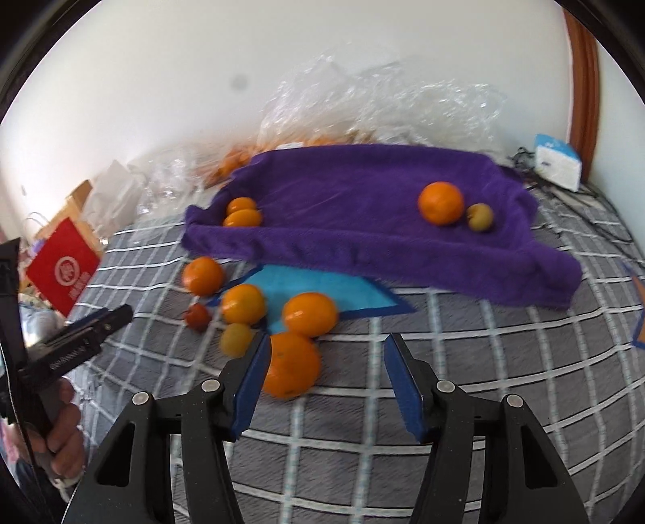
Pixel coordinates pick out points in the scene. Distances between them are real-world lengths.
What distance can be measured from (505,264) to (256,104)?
1.658 ft

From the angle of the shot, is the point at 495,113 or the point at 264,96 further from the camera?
the point at 264,96

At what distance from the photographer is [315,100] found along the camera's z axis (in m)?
0.359

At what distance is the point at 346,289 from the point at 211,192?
332mm

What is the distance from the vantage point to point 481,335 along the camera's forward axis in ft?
0.471

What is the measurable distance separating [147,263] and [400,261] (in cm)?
31.4

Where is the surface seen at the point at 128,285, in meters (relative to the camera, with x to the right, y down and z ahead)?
(-0.264, 0.015, 0.252)

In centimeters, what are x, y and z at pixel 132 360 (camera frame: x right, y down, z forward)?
(-18.5, 8.1, 17.1)

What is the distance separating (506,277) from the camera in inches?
5.68

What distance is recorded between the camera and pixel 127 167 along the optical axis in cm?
51.1

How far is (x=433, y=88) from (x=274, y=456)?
1.544 ft

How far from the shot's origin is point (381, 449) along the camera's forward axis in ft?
0.357

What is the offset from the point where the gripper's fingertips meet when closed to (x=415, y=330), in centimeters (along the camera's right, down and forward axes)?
(5.8, 0.1, 3.0)

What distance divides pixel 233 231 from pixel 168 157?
322 mm

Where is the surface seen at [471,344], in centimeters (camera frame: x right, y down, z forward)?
(9.6, 4.7, 14.1)

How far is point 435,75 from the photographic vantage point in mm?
307

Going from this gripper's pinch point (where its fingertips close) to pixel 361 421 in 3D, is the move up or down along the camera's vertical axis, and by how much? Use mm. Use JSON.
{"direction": "down", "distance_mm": 47}

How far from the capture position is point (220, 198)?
10.73 inches

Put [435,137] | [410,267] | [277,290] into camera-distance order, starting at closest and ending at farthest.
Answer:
[410,267]
[277,290]
[435,137]

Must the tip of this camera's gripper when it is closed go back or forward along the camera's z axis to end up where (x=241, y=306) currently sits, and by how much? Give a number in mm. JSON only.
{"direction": "forward", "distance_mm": 41}

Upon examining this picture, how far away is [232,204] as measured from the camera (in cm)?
26.3

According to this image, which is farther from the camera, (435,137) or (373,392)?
(435,137)

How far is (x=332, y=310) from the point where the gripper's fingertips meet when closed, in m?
0.036

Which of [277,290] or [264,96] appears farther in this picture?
[264,96]

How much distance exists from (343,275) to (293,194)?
0.513 feet

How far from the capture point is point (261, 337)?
0.102m

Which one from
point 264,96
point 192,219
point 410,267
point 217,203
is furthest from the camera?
point 264,96
